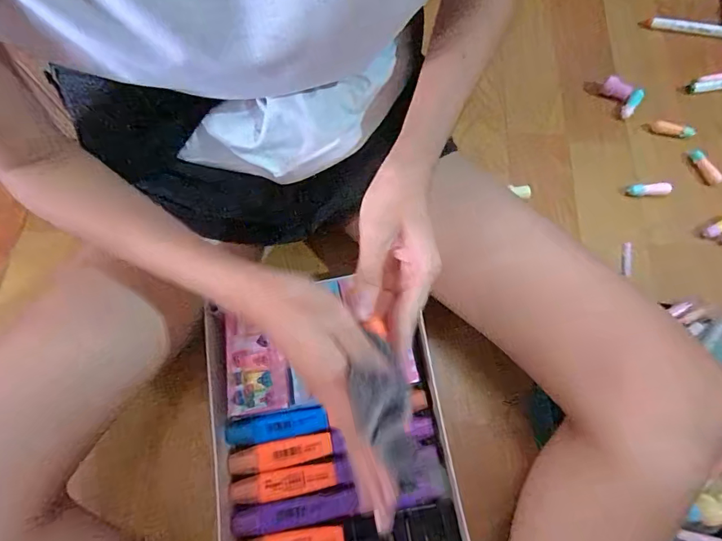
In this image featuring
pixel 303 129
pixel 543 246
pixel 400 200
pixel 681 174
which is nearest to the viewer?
pixel 400 200

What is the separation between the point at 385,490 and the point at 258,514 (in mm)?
224

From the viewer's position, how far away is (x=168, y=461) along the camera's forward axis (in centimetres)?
46.1

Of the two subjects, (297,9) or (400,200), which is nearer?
(297,9)

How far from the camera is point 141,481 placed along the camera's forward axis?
0.436 metres

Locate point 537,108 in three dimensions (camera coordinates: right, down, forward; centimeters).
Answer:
(25.7, -23.5, 61.3)

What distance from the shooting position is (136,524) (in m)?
0.415

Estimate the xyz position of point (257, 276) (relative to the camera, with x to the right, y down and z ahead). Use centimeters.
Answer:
(-7.1, 0.4, 29.4)

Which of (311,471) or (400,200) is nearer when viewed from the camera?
(400,200)

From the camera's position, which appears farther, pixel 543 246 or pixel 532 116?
pixel 532 116

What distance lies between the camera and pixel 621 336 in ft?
1.076

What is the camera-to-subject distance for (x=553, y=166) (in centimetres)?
58.6

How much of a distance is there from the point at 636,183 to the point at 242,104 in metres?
0.496

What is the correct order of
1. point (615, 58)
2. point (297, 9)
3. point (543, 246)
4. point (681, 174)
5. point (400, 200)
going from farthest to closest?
point (615, 58) > point (681, 174) > point (543, 246) > point (400, 200) > point (297, 9)

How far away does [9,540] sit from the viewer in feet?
1.124

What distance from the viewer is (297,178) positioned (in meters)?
0.399

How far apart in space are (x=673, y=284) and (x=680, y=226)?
0.083 m

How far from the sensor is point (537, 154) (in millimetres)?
592

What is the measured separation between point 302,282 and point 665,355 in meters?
0.272

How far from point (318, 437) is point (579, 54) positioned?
65.6 centimetres

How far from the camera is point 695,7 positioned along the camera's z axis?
0.677 m

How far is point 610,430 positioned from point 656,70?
1.859 feet

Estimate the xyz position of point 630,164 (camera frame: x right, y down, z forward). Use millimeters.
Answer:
(366, -145, 571)
